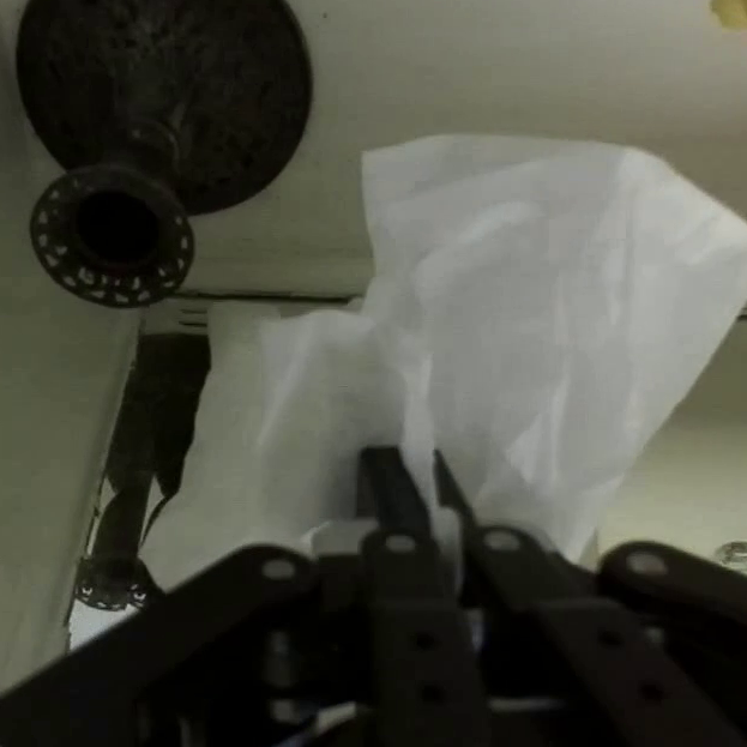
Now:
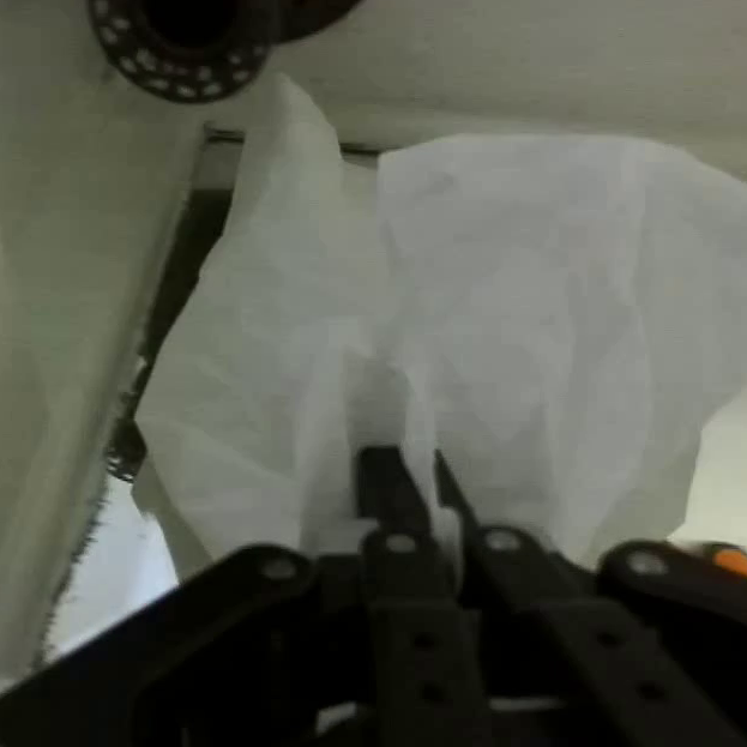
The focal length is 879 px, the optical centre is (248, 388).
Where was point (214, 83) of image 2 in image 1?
[145, 291]
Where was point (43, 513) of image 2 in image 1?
hidden
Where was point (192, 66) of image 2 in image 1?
[126, 277]
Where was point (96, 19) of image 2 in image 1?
[39, 250]
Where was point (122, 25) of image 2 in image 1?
[63, 251]
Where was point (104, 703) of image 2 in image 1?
on the gripper
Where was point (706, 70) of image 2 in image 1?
hidden
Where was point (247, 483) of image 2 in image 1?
hidden
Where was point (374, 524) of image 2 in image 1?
on the gripper
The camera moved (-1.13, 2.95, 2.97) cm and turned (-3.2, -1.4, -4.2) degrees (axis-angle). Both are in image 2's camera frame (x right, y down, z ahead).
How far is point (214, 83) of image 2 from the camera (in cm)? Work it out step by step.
In image 1: (145, 291)
Lens distortion: small
Corrected for the turn = (145, 291) rotated by (3.2, 1.4, 4.2) degrees = (175, 235)
Shift in y = 235 - 83 = 152 px
Pixels from centre = 235 - 388 = -153 px
Depth = (focal length × move down - pixels from centre × move ahead) / shift = (879 × 2.95 - (-153) × 2.97) / 152 = (2593.05 - (-454.41)) / 152 = 3047.46 / 152 = 20.0 cm
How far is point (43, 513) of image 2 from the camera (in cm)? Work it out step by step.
In image 1: hidden, so can't triangulate
Depth ≈ 18.8 cm
